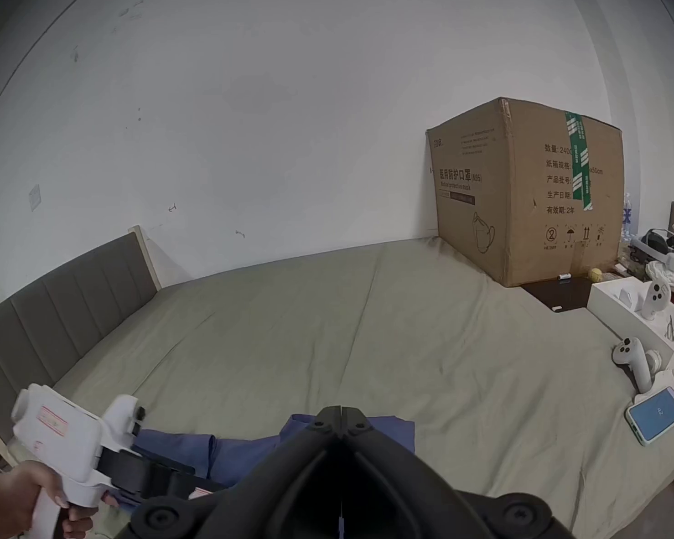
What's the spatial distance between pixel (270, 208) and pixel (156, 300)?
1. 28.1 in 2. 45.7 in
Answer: 1
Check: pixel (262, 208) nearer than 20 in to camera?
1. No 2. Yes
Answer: 1
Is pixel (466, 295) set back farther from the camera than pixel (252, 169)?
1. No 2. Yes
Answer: 1
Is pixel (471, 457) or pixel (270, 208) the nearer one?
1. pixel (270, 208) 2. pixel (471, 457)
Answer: 2
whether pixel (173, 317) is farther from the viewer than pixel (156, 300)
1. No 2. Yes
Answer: 1
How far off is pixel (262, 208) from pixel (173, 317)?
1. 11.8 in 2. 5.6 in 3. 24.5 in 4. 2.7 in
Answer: 3
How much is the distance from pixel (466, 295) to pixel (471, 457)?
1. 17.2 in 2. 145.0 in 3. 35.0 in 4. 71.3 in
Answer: 1
